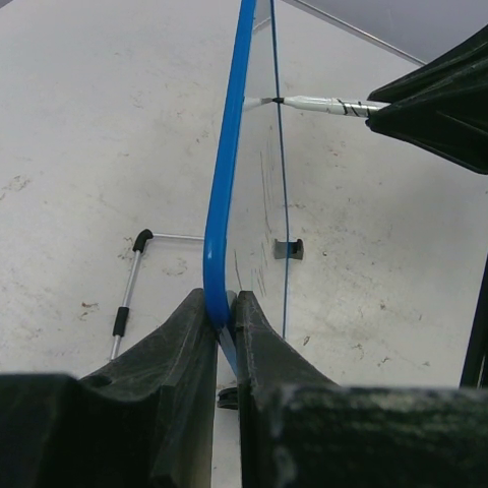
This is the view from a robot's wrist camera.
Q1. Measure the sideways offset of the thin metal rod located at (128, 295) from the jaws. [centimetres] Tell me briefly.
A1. 10.1 centimetres left or so.

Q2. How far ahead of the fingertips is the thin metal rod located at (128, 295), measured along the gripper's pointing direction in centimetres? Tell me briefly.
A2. 14.7 centimetres from the fingertips.

